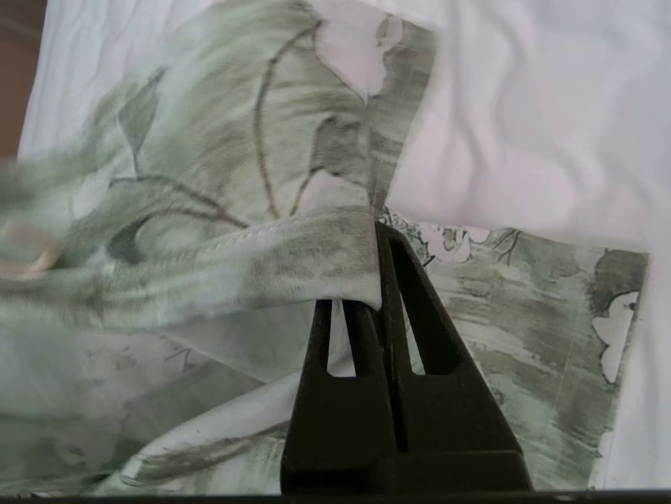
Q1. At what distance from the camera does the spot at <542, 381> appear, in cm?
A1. 24.2cm

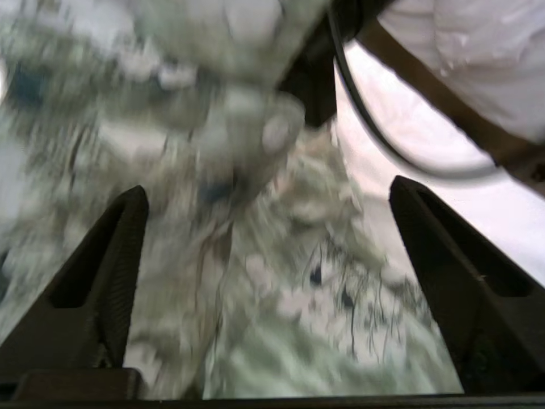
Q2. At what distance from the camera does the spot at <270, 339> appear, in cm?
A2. 35.2cm

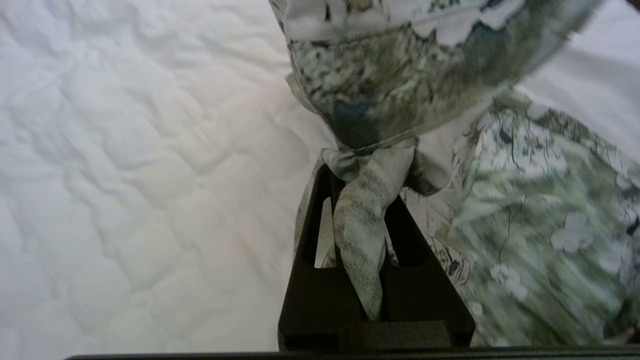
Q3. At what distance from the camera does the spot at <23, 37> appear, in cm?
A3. 46.2cm

